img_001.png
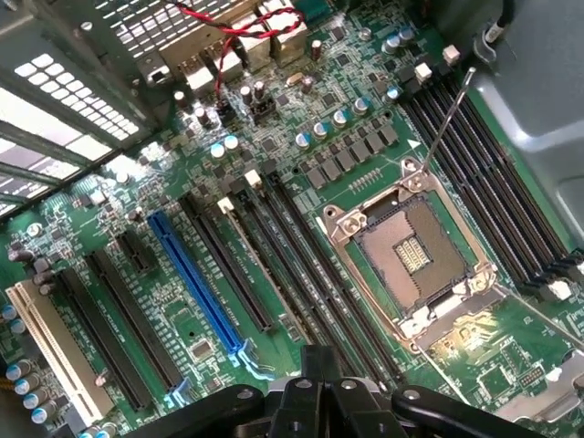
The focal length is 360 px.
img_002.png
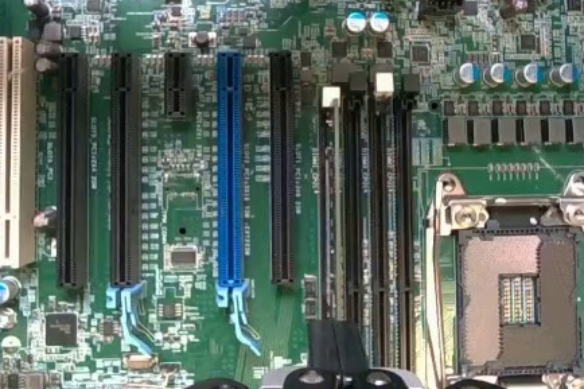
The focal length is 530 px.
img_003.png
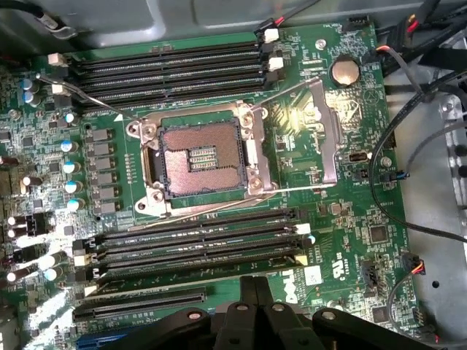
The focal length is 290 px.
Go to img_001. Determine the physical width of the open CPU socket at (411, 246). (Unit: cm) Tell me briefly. Roughly 7.7 cm.
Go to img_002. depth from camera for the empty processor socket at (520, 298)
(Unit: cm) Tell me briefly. I'd estimate 21.6 cm.
